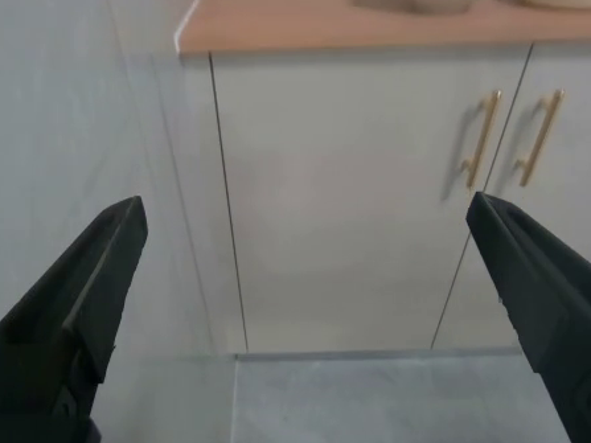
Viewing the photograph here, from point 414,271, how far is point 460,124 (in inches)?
11.45

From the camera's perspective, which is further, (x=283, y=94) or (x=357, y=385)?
(x=357, y=385)

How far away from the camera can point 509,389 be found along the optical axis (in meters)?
0.96

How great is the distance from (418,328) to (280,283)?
12.81 inches

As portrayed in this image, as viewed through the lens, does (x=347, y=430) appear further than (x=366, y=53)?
Yes

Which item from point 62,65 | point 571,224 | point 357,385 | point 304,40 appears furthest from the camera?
point 357,385

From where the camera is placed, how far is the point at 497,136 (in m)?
0.60

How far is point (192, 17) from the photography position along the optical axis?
507mm

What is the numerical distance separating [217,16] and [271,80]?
0.320 ft

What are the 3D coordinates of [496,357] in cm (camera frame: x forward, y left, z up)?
(101.5, -46.9, -31.9)

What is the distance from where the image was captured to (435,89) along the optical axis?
542 mm

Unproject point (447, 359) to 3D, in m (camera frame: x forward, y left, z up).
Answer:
(1.020, -0.357, -0.324)

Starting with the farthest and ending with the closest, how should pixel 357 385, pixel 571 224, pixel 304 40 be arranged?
pixel 357 385, pixel 571 224, pixel 304 40

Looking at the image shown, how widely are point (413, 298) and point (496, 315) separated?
0.18m

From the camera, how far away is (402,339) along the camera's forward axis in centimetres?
91.8

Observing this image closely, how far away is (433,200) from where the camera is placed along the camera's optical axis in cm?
66.8

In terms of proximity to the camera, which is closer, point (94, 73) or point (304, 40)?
point (94, 73)

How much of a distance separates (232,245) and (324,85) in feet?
0.98

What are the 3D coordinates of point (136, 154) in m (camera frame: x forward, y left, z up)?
(0.340, 0.127, 0.054)

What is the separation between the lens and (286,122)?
1.828ft

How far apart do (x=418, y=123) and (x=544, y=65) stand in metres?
0.16

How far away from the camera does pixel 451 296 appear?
82.4cm

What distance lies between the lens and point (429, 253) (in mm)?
744
